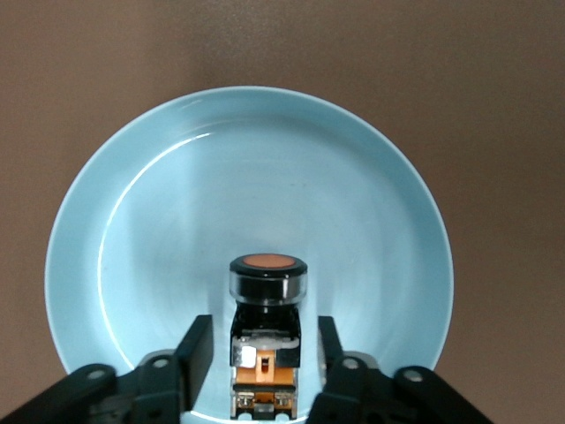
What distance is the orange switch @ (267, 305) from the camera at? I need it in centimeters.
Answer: 13.7cm.
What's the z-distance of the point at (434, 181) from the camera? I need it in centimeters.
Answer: 17.3cm.
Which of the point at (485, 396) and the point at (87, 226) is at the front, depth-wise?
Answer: The point at (87, 226).
